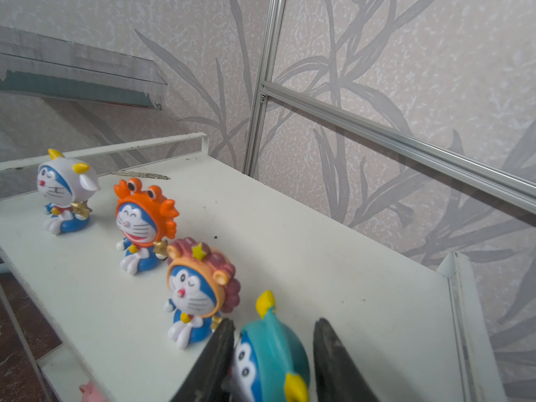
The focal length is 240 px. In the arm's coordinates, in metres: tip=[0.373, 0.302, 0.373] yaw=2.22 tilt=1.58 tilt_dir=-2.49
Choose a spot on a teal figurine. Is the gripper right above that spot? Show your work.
Teal figurine: at (271, 349)
Where the gripper would land: (268, 328)
Gap right in the picture ≈ -0.003 m
Gap up in the picture ≈ -0.017 m
Picture right, in the arm's axes = (cos(yaw), sin(yaw)) = (cos(2.22), sin(2.22)) = (-0.605, 0.797)
Picture up, in the arm's axes = (-sin(yaw), cos(yaw)) = (-0.797, -0.605)
Move = gap right × picture right + gap up × picture up = -0.003 × (-0.605, 0.797) + (-0.017) × (-0.797, -0.605) = (0.015, 0.008) m
New position = tip + move = (0.373, 0.302) + (0.015, 0.008) = (0.388, 0.310) m
Distance to move = √(0.015² + 0.008²) = 0.017 m
Lined up (within 0.02 m)? 0.017 < 0.02, so yes
